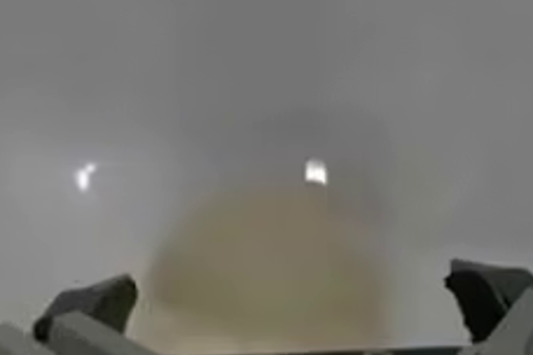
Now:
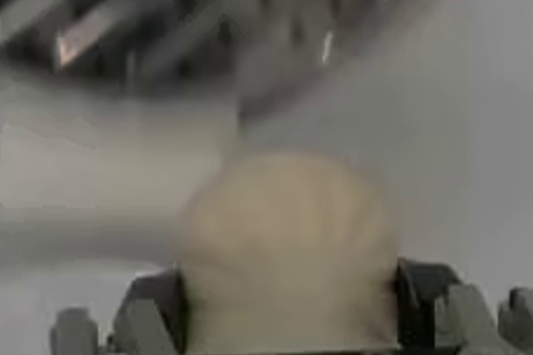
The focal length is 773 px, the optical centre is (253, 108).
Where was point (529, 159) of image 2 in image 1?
out of view
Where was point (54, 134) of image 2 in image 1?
out of view
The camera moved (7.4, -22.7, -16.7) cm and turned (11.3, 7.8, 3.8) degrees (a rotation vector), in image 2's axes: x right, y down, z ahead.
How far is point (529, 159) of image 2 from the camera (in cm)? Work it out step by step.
Match in image 1: out of view, so can't triangulate
Depth ~ 53.8 cm
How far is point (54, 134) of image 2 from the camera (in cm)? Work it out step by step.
Match in image 1: out of view, so can't triangulate
Depth ~ 27.5 cm
